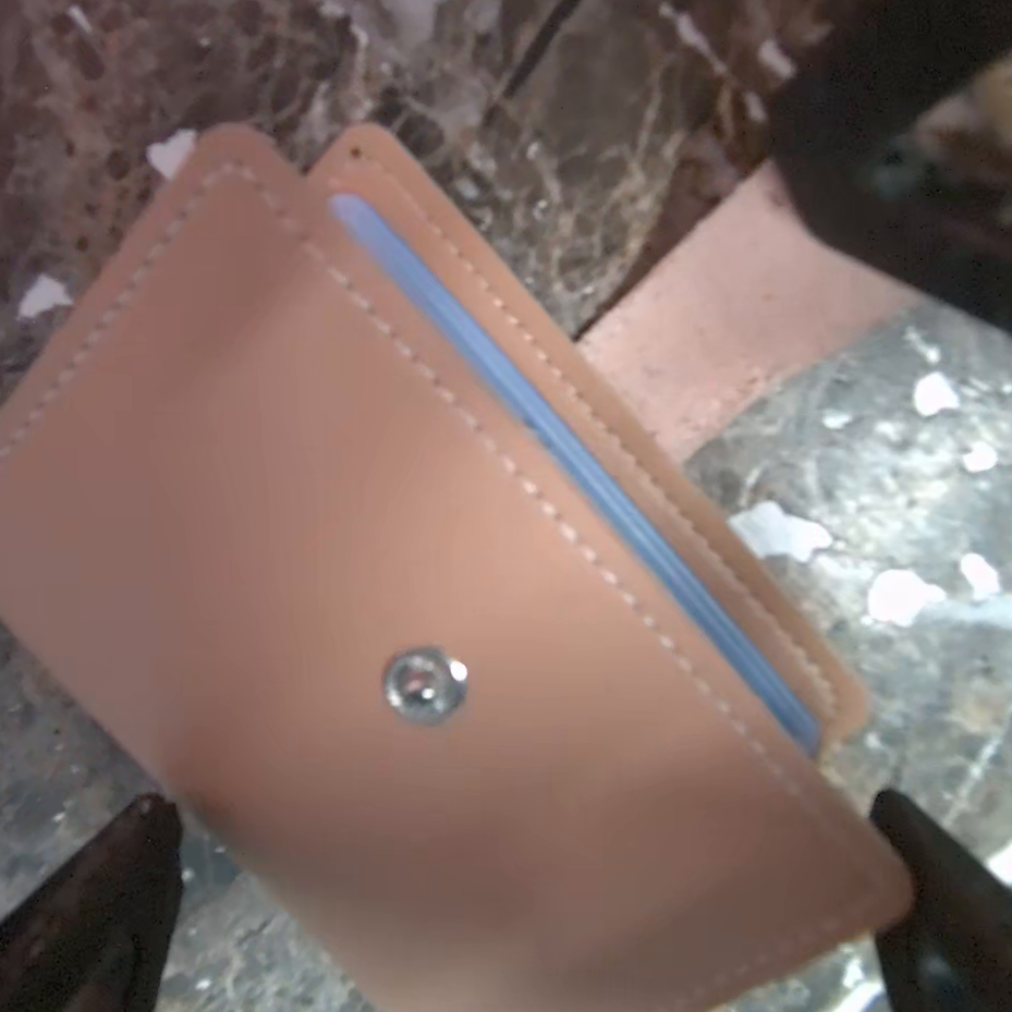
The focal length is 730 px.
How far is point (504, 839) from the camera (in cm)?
8.5
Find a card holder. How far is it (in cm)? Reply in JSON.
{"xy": [253, 511], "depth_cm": 8.1}
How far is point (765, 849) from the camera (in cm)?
7.9
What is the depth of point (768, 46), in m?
0.10
